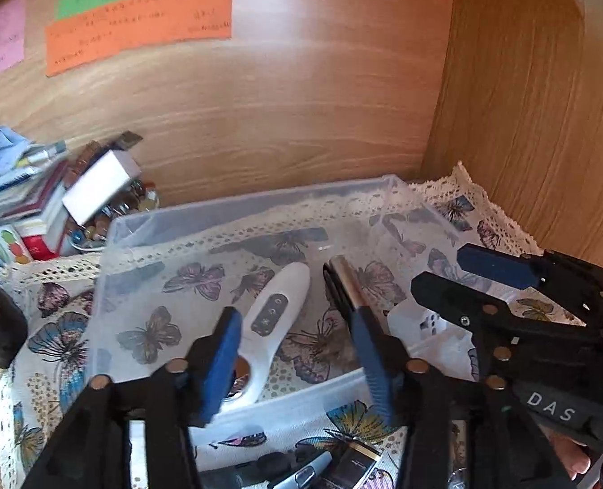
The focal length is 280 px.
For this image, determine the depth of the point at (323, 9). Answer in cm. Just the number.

22.4

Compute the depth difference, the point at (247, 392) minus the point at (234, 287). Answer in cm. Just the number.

-9.9

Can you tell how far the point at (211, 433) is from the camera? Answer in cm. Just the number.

13.6

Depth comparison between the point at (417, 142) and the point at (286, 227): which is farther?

point at (417, 142)

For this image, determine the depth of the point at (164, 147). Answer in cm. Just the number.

26.7

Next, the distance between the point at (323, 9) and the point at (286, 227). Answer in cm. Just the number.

25.9

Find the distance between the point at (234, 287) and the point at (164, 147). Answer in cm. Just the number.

17.8

